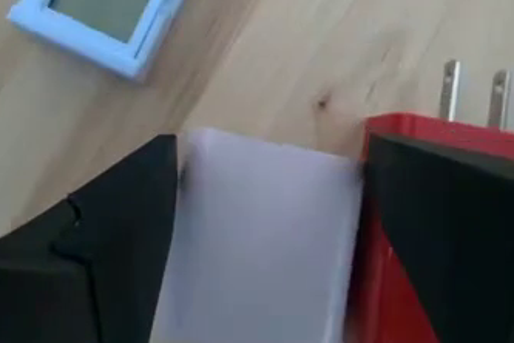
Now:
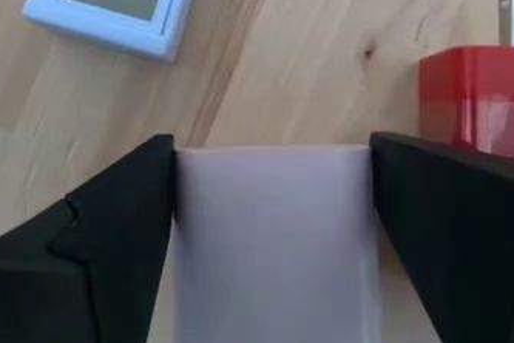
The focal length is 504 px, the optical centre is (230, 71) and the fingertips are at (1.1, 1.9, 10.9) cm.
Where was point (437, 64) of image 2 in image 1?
[381, 125]
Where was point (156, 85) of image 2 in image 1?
[122, 104]
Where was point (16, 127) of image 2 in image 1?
out of view
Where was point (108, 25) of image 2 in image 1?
[87, 41]
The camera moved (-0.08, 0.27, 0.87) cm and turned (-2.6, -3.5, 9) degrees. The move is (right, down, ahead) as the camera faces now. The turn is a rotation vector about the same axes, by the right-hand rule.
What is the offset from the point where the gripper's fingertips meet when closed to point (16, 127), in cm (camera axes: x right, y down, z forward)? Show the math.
In image 1: out of view, so can't triangulate
Depth ~ 12.7 cm
Right of the camera = (x - centre x) * depth / focal length = (16 - 230) * 12.7 / 504 = -5.4 cm
Down from the camera = (y - centre y) * depth / focal length = (127 - 71) * 12.7 / 504 = 1.4 cm
From the fingertips = (right, down, depth) - fingertips = (-5.4, 1.4, 12.7) - (1.1, 1.9, 10.9) = (-6.5, -0.5, 1.8) cm
Would the fingertips close on that exact spot? no
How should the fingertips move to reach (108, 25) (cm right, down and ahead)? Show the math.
In image 1: (87, 41)
Lens distortion: small
Corrected for the turn = (87, 41) rotated by (2.6, 3.5, -9) degrees = (115, 39)
Disparity in y = 39 - 25 = 14 px
Pixels from centre = 39 - 71 = -32 px
Depth = (focal length * move down - pixels from centre * move ahead) / disparity = (504 * 0.27 - (-32) * 0.87) / 14 = (136.08 - (-27.84)) / 14 = 163.92 / 14 = 11.7 cm
Right of the camera = (x - centre x) * depth / focal length = (108 - 230) * 11.7 / 504 = -2.8 cm
Down from the camera = (y - centre y) * depth / focal length = (25 - 71) * 11.7 / 504 = -1.1 cm
From the fingertips = (right, down, depth) - fingertips = (-2.8, -1.1, 11.7) - (1.1, 1.9, 10.9) = (-3.9, -3.0, 0.8) cm
Would the fingertips close on that exact spot? no
